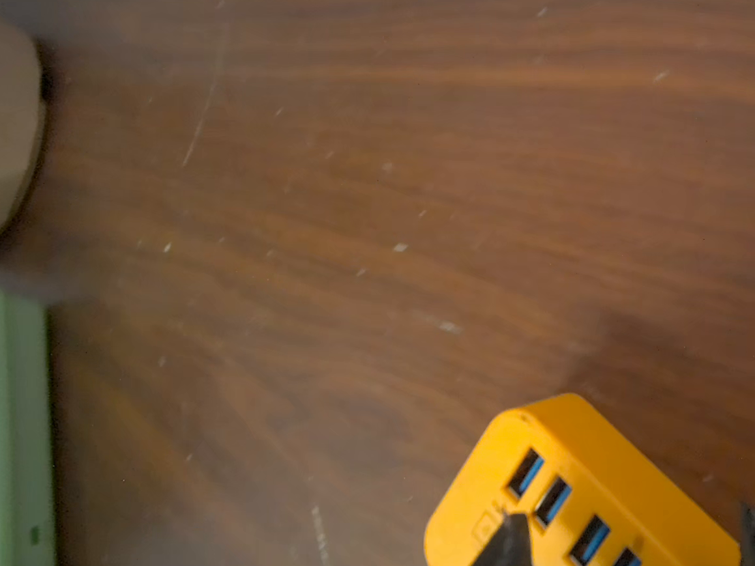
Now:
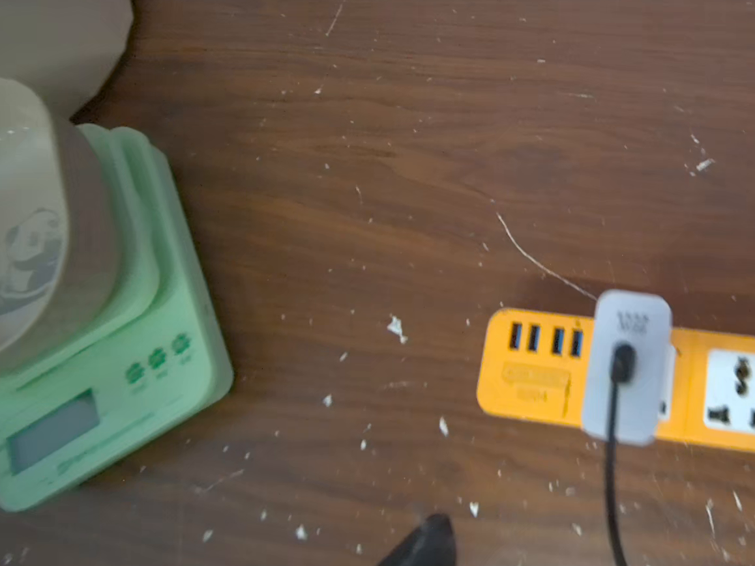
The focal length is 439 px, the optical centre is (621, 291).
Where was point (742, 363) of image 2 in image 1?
out of view
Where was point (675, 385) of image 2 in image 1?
out of view
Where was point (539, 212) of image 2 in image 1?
[360, 522]
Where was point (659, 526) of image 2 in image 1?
out of view
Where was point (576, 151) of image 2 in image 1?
[420, 429]
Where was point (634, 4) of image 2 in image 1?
[543, 157]
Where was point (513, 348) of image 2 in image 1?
out of view
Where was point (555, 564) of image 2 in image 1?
out of view
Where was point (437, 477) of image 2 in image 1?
out of view
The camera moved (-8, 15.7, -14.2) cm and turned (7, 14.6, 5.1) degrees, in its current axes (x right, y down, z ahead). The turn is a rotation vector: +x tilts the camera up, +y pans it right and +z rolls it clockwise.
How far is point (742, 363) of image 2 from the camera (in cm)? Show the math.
Match in image 1: out of view, so can't triangulate
Depth by eye ≈ 20.9 cm
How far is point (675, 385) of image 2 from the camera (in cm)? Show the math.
Match in image 1: out of view, so can't triangulate
Depth by eye ≈ 20.9 cm
